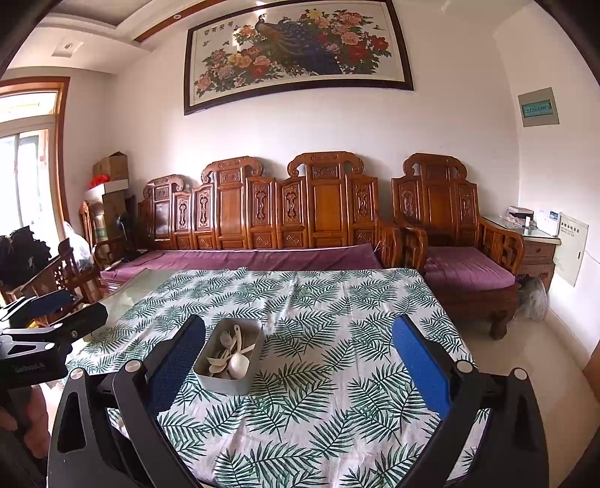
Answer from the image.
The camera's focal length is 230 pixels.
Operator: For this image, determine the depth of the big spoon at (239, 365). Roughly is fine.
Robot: About 0.45 m
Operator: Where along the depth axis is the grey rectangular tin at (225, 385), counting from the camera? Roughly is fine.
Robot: About 0.39 m
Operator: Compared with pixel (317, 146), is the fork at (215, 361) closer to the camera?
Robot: Yes
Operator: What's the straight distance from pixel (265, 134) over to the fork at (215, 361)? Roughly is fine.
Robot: About 1.53 m
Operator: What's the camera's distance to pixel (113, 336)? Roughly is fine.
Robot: About 0.54 m
